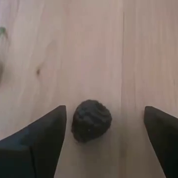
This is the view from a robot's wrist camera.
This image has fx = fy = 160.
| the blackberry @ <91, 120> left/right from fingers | left 1.1 centimetres |
